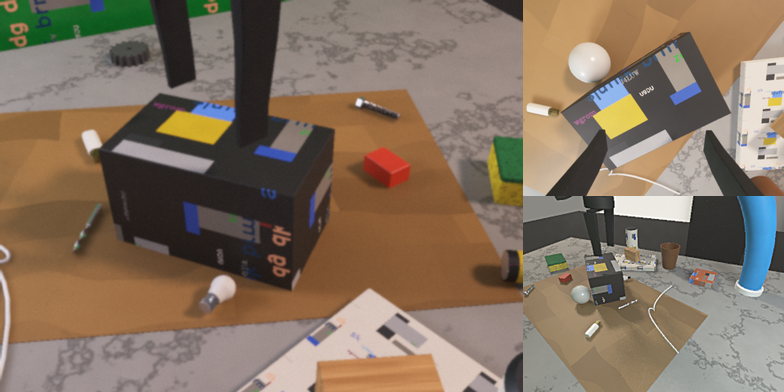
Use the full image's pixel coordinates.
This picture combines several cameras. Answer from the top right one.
Could you estimate how far the box at (650, 102) is from the camera? No need to be exact. Tell me briefly.
Answer:
About 7in.
Depth to the book at (760, 114), please. No need to be exact. Tell me briefly.
Answer:
11in.
Is the camera more than 9in away from the plug at (542, 109)? Reply YES or NO.
Answer:
YES
What's the distance between the plug at (542, 109) and the ball at (589, 62)? No need to be exact. Tell me briefly.
Answer:
Best guess: 6in.
What distance separates the ball at (589, 62) from the camera? No need to be exact. Tell me briefly.
Answer:
I'd estimate 9in.
Pick the farther one: the surface at (598, 80) or the surface at (712, 98). Tell me briefly.
Answer:
The surface at (598, 80) lies farther out.
How distant is the surface at (712, 98) from the book at (760, 114)? No need to be exact. Tell me briefly.
Answer:
Estimated: 6in.
